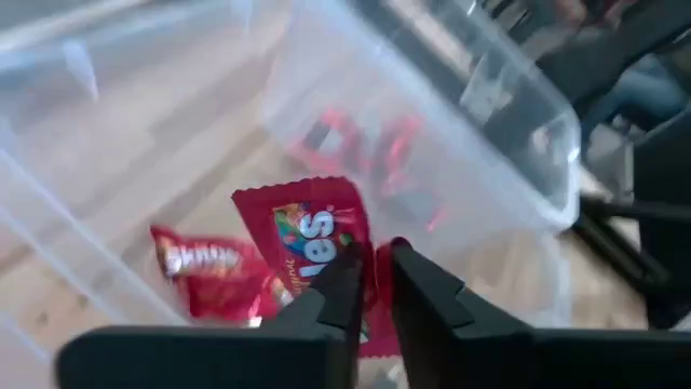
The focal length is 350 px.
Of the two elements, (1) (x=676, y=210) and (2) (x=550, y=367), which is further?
(1) (x=676, y=210)

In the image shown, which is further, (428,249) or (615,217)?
(615,217)

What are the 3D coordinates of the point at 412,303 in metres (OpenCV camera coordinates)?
(0.014, 0.023, 0.078)

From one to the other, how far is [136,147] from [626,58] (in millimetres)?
501

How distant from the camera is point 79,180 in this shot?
0.789 feet

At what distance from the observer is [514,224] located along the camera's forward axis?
9.25 inches

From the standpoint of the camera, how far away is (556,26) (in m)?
1.228

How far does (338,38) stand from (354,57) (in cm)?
1.5

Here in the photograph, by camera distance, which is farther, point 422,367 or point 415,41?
point 415,41

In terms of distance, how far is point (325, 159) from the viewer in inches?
13.23

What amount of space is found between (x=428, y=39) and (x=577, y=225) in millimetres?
373

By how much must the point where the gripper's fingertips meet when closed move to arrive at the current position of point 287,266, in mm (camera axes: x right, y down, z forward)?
(-31, 5, 14)

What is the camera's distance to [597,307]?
0.483m

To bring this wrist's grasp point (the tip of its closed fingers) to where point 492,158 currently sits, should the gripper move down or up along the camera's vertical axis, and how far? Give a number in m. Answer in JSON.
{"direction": "up", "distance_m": 0.044}

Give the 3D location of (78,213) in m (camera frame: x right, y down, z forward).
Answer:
(-0.181, 0.011, 0.232)

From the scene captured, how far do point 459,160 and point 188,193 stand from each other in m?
0.205

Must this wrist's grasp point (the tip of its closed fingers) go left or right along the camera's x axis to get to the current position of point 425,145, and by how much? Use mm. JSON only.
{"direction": "right", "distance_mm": 42}

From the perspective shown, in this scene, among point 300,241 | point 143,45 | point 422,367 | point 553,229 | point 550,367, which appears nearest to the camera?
point 550,367

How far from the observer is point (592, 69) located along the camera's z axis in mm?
390

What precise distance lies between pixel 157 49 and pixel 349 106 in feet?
0.645

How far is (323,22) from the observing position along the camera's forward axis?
20.9 centimetres

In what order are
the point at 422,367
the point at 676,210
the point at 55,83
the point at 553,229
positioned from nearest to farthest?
the point at 422,367 < the point at 553,229 < the point at 55,83 < the point at 676,210

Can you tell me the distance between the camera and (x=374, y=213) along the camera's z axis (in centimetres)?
34.0

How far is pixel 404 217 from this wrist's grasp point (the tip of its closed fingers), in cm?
22.3

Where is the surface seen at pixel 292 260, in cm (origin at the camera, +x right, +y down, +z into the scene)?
(-1.9, 2.2, 12.2)

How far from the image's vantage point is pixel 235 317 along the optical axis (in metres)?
0.231

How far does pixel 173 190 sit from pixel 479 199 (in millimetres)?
228
